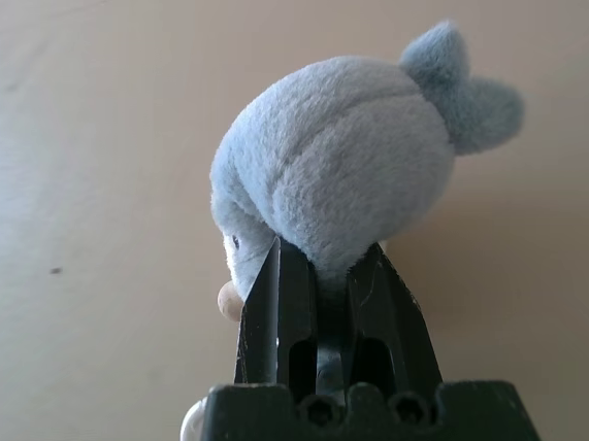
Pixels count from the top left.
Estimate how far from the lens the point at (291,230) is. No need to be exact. I'd say 4 inches.
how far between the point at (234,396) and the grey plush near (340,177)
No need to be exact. approx 2 inches
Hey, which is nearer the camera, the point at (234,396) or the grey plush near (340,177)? the point at (234,396)
